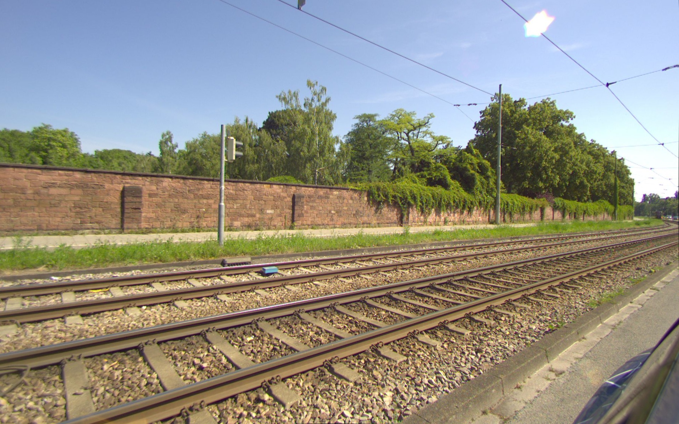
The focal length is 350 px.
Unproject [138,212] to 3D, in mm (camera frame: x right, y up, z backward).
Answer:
(-6913, -157, -12381)

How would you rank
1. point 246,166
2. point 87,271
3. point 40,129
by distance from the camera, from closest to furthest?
point 87,271
point 246,166
point 40,129

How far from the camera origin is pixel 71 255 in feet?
23.1

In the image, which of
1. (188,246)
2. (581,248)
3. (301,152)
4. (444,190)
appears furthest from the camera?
(301,152)

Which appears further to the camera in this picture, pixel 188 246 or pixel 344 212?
pixel 344 212

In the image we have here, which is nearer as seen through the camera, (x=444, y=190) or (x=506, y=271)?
(x=506, y=271)

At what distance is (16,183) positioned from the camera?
10.3m

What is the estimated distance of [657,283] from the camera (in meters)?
7.45

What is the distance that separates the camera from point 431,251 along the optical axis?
12101 mm

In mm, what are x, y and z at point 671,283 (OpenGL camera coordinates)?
(7353, -1586, -7667)

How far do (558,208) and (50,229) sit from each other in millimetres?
47781

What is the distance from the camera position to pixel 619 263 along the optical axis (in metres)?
10.3

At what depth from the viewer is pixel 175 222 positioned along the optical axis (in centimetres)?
1319

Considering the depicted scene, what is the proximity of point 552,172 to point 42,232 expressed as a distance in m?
47.1

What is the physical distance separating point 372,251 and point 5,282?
8.71 m

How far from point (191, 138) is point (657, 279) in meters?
63.3

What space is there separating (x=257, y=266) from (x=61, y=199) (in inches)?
301

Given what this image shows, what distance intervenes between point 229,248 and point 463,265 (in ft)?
20.3

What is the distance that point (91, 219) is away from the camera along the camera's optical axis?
1149cm

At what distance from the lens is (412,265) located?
906 cm

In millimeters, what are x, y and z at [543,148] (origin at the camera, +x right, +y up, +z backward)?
(24018, 6612, -40507)

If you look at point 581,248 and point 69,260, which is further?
point 581,248

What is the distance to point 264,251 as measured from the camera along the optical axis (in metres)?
9.27
